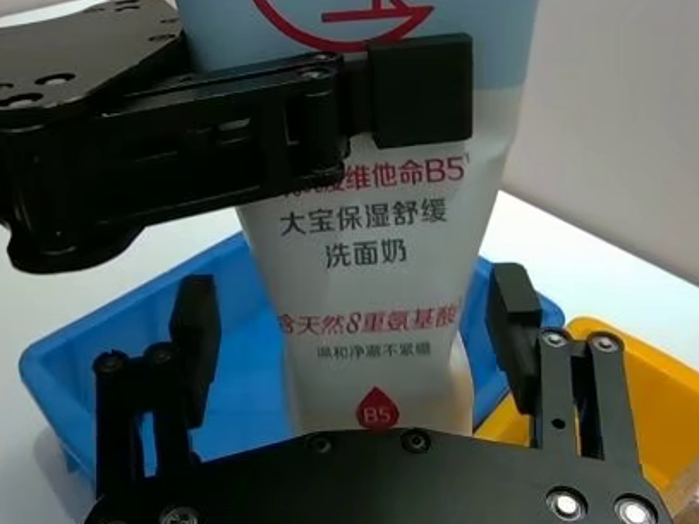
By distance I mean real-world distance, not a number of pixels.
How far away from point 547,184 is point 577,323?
0.700ft

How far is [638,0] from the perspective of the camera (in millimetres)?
447

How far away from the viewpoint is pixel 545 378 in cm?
14.8

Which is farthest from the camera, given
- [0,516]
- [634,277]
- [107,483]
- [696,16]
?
[634,277]

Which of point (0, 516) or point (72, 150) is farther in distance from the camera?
point (0, 516)

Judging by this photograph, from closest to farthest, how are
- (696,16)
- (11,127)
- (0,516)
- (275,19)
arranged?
(11,127), (275,19), (0,516), (696,16)

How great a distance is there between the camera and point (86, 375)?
0.343m

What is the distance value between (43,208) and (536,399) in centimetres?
10.7

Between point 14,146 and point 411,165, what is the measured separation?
65mm

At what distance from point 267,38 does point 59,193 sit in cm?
4.1

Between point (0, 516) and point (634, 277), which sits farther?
point (634, 277)

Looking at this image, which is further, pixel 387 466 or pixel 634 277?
pixel 634 277

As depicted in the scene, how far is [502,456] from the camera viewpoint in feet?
0.397

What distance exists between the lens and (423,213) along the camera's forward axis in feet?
0.415

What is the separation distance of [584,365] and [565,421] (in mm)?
17

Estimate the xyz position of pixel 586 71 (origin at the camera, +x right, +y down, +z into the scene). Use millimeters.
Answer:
(176, -142, 494)

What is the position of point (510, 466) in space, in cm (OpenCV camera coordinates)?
(2.8, 3.5, 11.9)

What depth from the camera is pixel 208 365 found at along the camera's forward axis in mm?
164

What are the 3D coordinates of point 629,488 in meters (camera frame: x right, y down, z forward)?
(0.047, 0.038, 0.115)

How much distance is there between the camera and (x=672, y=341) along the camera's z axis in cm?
47.2

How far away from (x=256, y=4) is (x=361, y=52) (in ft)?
0.060

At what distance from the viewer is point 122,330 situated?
35.3 centimetres

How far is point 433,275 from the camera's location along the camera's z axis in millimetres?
135
